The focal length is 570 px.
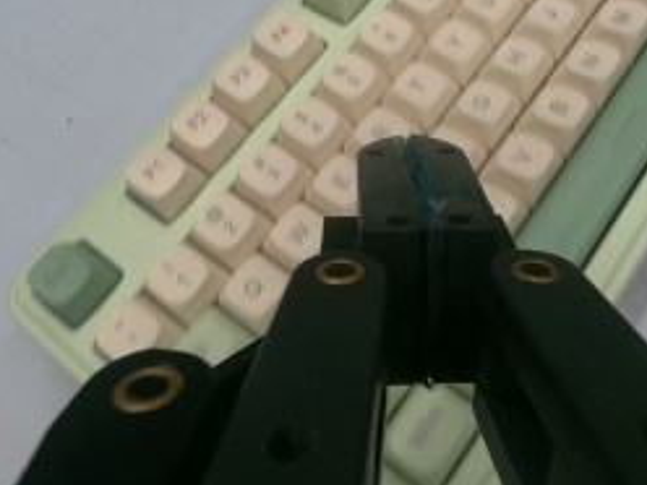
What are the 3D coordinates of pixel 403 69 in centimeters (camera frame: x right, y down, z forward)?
(2.5, -5.3, 17.1)

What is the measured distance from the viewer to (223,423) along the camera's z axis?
2.64 inches

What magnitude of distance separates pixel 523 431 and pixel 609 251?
0.085 metres

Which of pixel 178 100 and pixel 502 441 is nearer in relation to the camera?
pixel 502 441

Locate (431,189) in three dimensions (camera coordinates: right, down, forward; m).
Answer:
(0.019, -0.009, 0.096)

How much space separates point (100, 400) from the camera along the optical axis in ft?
0.207

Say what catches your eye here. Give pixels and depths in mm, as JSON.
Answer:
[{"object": "cream keys", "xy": [502, 27], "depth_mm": 169}]

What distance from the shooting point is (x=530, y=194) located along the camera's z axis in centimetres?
14.6

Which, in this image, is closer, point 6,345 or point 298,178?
point 298,178

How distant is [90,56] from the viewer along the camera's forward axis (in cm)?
24.9

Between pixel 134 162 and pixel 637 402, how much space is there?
0.147m

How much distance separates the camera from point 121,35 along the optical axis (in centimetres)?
25.0

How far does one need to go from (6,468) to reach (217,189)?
0.108m

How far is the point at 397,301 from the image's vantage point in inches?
3.42

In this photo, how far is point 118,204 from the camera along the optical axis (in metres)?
0.175

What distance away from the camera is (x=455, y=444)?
0.129 metres

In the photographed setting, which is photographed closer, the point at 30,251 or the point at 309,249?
the point at 309,249

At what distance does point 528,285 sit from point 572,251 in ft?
0.244
